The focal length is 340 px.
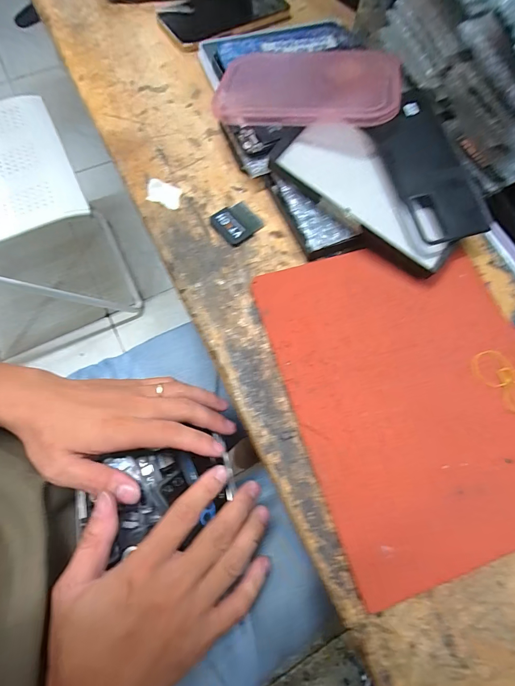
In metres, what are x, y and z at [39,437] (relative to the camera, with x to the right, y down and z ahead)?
(-0.171, 0.074, 0.267)

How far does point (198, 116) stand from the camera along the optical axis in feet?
1.18

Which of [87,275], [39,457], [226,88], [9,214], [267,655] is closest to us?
[39,457]

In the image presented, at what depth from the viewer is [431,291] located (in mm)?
295

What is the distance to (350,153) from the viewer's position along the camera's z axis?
0.31 m

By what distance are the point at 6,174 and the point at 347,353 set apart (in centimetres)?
77.6

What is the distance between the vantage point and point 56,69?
1107 mm

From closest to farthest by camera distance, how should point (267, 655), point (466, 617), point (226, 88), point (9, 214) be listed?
1. point (466, 617)
2. point (267, 655)
3. point (226, 88)
4. point (9, 214)

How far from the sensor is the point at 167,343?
0.39m

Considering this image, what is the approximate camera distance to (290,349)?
0.895 ft

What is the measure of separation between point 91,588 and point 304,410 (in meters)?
0.19

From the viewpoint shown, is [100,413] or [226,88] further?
[226,88]

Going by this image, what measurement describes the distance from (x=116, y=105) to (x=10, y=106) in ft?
1.85

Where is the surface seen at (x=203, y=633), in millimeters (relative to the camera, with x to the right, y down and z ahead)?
(-37, 196, 231)

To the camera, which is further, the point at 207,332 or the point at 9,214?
the point at 9,214

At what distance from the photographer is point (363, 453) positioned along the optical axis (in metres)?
0.24

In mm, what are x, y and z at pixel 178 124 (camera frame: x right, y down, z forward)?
(-82, -228, 356)

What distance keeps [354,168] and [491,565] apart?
1.061 feet

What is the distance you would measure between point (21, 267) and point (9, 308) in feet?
0.41

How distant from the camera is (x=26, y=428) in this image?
0.891ft

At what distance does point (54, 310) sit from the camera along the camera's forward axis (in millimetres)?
1015

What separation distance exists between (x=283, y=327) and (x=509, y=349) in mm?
184

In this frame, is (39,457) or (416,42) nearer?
(39,457)
